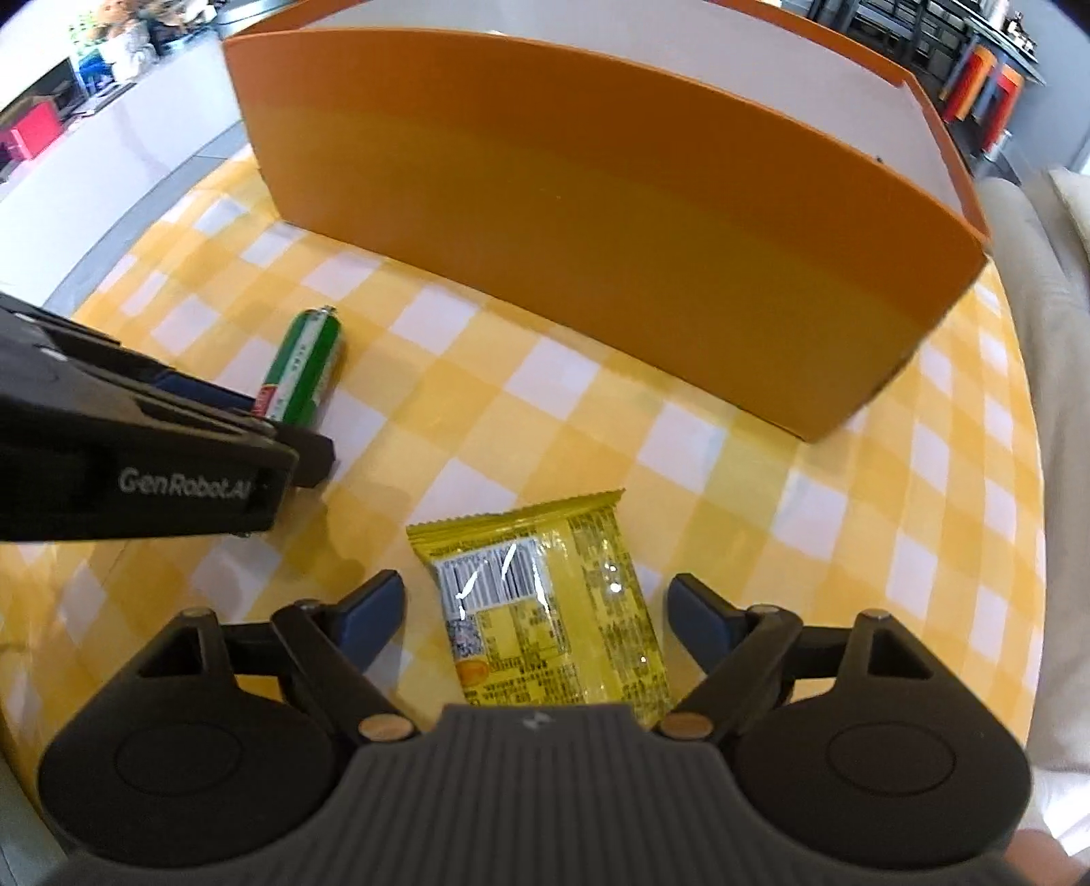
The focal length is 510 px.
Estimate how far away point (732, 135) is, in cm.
10.4
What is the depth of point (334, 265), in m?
0.216
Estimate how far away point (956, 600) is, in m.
0.155
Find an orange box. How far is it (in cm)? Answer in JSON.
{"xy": [777, 262], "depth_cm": 12.9}
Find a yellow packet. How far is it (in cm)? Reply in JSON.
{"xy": [546, 617], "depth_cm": 13.2}
